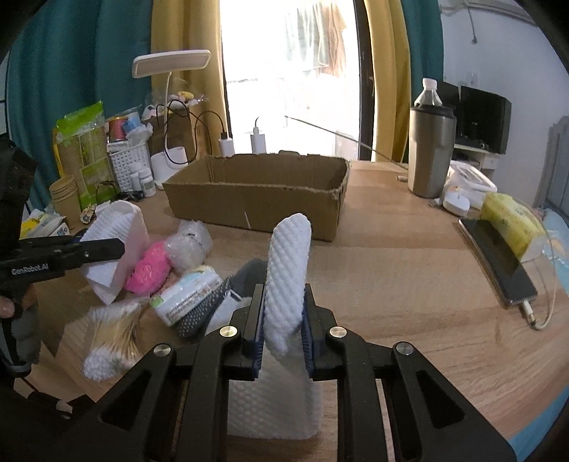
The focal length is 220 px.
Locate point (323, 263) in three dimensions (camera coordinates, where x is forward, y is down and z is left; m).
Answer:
(0.226, 0.033, -0.044)

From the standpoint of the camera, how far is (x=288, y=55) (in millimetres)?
1365

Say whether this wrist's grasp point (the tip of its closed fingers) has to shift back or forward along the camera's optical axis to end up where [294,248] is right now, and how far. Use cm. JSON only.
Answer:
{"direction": "back", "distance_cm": 2.1}

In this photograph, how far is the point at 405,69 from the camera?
682mm

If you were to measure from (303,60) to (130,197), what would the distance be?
5.421ft

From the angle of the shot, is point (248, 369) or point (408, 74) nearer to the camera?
point (248, 369)

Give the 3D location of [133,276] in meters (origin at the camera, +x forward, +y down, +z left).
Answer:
(0.190, 0.047, 0.155)

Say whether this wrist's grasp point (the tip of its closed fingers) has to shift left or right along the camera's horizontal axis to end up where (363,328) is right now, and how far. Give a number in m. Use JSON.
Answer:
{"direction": "right", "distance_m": 0.066}

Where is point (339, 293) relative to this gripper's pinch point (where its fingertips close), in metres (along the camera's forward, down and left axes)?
(0.063, 0.020, -0.053)

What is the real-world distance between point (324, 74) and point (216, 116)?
128.7 cm

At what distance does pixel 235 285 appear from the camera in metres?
0.166

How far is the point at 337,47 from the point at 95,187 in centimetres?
172.7

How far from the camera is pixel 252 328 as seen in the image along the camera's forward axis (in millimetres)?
79

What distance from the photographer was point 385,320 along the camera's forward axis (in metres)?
0.160

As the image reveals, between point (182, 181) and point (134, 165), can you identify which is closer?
point (182, 181)

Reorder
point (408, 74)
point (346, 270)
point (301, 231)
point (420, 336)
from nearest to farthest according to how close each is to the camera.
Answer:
point (301, 231) → point (420, 336) → point (346, 270) → point (408, 74)

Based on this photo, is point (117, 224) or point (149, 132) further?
point (149, 132)

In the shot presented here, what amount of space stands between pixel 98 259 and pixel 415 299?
0.937 ft

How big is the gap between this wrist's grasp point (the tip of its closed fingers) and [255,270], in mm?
57

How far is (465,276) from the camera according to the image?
0.582ft

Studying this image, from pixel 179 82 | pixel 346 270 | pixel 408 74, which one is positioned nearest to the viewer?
pixel 346 270

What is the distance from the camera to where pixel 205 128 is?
1.935 feet

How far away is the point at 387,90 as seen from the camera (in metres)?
0.732

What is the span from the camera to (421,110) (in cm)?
25.5

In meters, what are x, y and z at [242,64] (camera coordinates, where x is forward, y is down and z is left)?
(1.532, -1.512, 0.346)

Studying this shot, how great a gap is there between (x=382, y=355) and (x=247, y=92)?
7.373 ft

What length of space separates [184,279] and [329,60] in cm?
177.0
